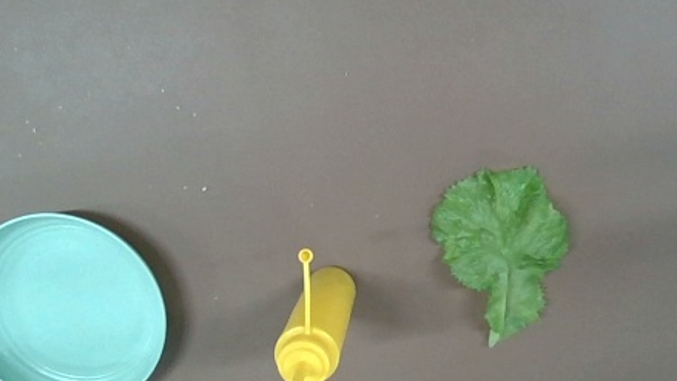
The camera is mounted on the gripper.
Prompt: Would the mint green plate located at [60, 307] appear on the left or right if this photo were shown mirrored?
Response: Right.

Prompt: A person faces the camera. To push the yellow squeeze bottle located at [312, 340] toward the green lettuce leaf located at [500, 230], which way should they slide it, their left or right?
Response: Left.

Prompt: Scanning the picture right to left like Arabic text, which would you reach first, the yellow squeeze bottle located at [312, 340] or the green lettuce leaf located at [500, 230]?
Response: The green lettuce leaf.

Prompt: If the yellow squeeze bottle located at [312, 340] and the green lettuce leaf located at [500, 230] swapped places, would the yellow squeeze bottle located at [312, 340] end up closer to the camera than it is now?
Response: No.

Prompt: Which would a tape measure from the camera show a smaller reading for, the yellow squeeze bottle located at [312, 340] or the green lettuce leaf located at [500, 230]?
Response: The yellow squeeze bottle.

Prompt: The mint green plate located at [60, 307] should sit in the middle of the final image. Trimming is not allowed, only adding canvas: which side, left or right?
Response: Left.

